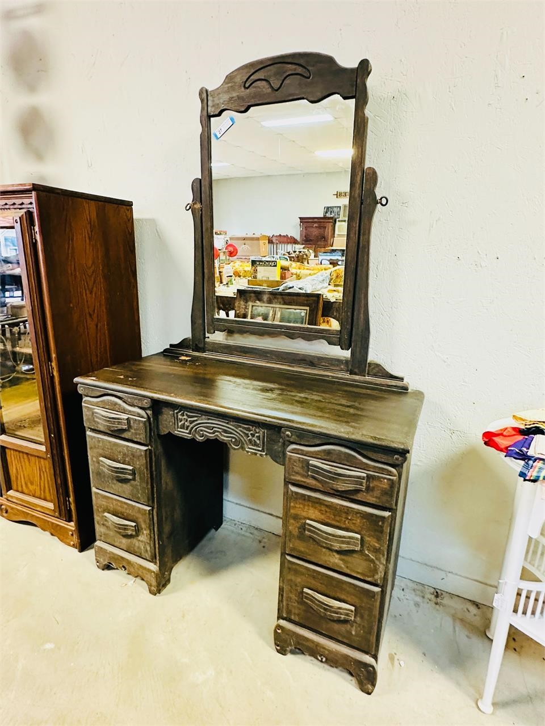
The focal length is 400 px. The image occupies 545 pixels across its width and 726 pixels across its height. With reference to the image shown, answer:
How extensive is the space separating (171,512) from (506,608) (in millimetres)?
1165

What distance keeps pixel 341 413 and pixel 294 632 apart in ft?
2.47

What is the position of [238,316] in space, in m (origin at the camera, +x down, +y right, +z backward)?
(-0.19, -0.14, -1.66)

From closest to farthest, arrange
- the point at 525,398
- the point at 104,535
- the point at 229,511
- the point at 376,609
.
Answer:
the point at 376,609
the point at 525,398
the point at 104,535
the point at 229,511

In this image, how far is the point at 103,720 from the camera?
1132mm

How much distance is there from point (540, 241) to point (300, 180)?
32.0 inches

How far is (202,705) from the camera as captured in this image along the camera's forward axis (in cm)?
118

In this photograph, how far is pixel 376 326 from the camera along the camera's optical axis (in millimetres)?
1510

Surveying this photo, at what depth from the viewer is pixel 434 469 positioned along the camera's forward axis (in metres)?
1.55

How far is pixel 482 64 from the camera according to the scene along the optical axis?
121 centimetres

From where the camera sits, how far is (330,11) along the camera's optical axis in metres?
1.35

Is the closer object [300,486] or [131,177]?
[300,486]

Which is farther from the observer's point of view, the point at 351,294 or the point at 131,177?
the point at 131,177

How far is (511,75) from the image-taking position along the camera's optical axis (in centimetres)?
119

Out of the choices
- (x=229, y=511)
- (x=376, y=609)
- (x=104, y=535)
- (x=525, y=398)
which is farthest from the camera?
(x=229, y=511)

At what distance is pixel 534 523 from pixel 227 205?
57.8 inches

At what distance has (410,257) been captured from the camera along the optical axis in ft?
4.63

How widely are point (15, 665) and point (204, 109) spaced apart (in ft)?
6.61

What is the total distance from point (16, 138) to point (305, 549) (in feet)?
7.98

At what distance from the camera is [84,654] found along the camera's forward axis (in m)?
1.32

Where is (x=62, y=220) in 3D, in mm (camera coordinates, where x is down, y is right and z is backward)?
(-537, -795, -1511)

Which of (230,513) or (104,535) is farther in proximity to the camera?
(230,513)

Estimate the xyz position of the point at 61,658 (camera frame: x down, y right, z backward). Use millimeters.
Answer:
(966, -690, -1304)
